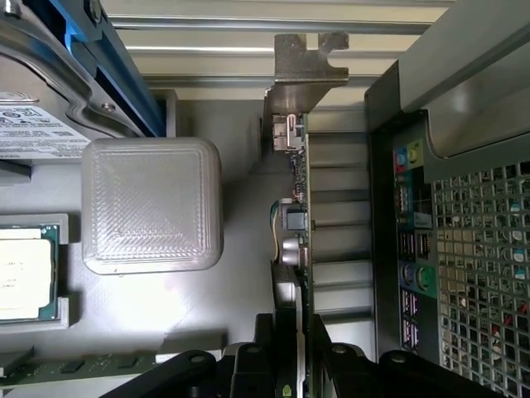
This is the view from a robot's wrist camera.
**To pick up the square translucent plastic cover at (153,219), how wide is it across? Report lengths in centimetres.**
approximately 2.7 cm

